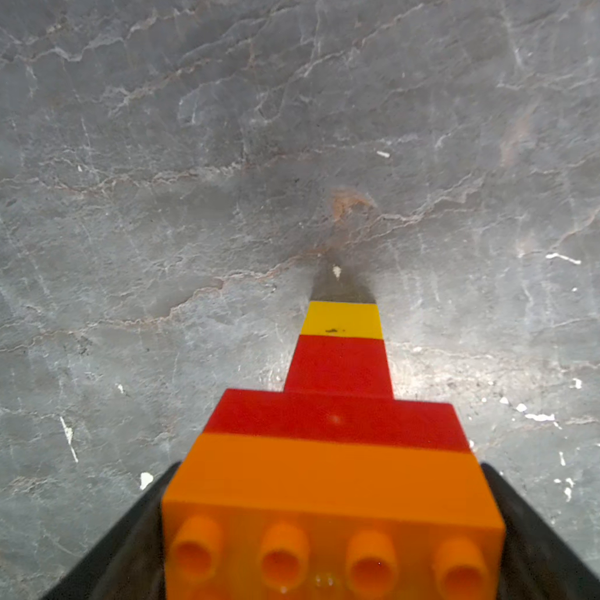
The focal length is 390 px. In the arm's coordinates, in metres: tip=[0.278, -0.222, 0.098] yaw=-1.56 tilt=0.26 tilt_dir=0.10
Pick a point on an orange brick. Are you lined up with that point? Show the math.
Orange brick: at (333, 557)
Spot straight below the gripper: (332, 476)
Offset right in the image ≈ 0.001 m
Offset up in the image ≈ 0.005 m (measured parallel to the ground, though from here the point appears below the landing spot)
Image right, in the arm's axes = (cos(yaw), sin(yaw)) = (cos(-1.56), sin(-1.56)) = (0.011, -1.000)
Image up, in the arm's axes = (-sin(yaw), cos(yaw)) = (1.000, 0.011)
Move = offset right · image right + offset up · image up = 0.001 · (0.011, -1.000) + 0.005 · (1.000, 0.011) = (0.005, -0.001) m
Target = tip + move = (0.278, -0.222) + (0.005, -0.001) = (0.283, -0.223) m
Distance to move = √(0.005² + (-0.001)²) = 0.005 m
Lined up (within 0.02 m)? 0.005 < 0.02, so yes
